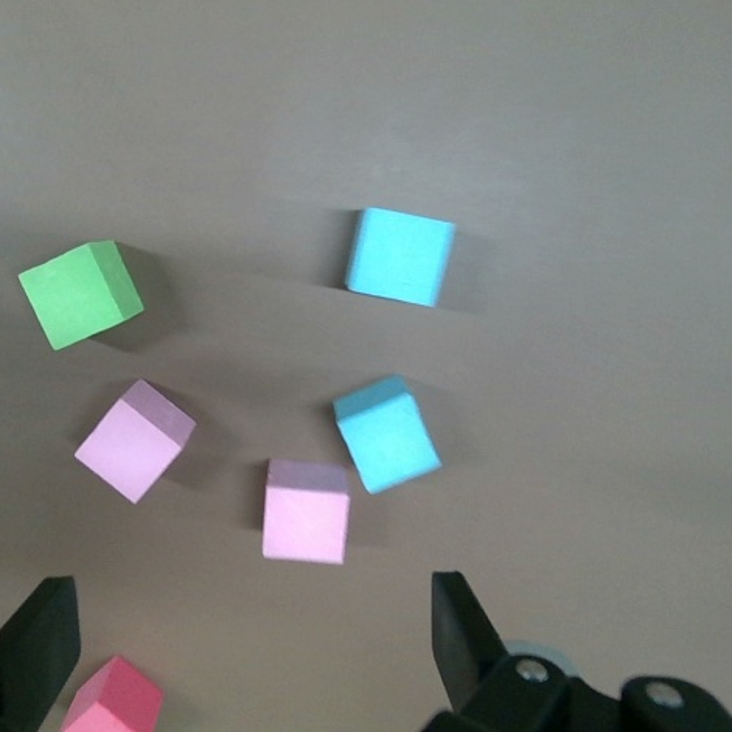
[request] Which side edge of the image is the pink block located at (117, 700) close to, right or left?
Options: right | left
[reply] left
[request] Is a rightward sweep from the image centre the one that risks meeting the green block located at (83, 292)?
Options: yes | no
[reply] no
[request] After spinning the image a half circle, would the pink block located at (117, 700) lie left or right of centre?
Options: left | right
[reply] right
